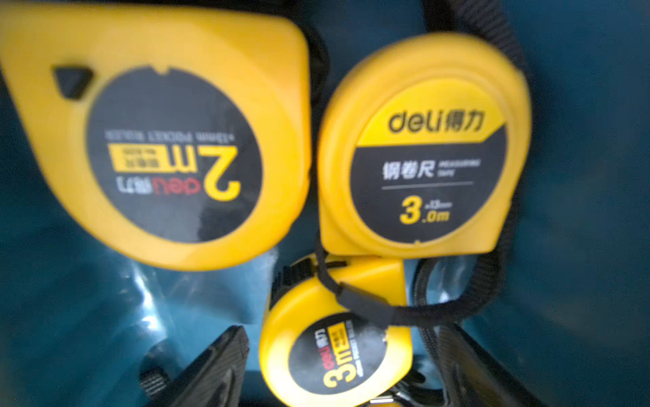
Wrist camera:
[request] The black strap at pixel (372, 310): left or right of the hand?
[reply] right
